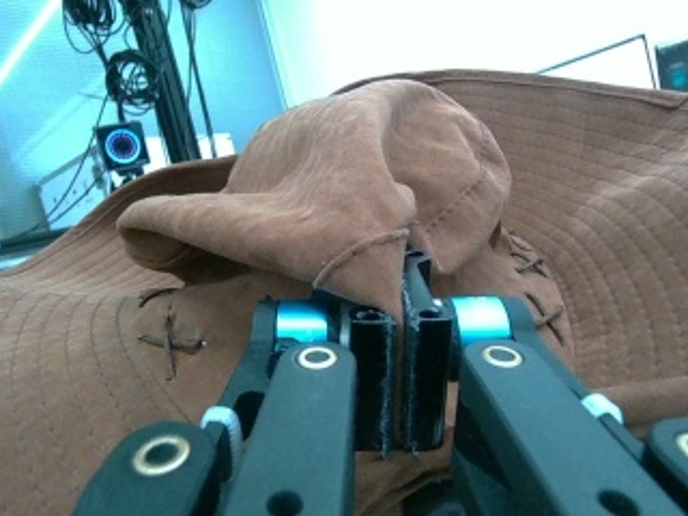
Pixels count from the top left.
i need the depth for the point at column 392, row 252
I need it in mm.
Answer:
91 millimeters
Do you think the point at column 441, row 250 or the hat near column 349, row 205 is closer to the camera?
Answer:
the hat near column 349, row 205
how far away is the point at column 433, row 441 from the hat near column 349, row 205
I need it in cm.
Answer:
4.9 centimeters
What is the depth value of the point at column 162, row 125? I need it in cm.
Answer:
144.9 centimeters
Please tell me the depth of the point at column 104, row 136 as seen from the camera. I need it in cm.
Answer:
125.4 centimeters
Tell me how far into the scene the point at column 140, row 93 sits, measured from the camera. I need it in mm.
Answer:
1386 millimeters
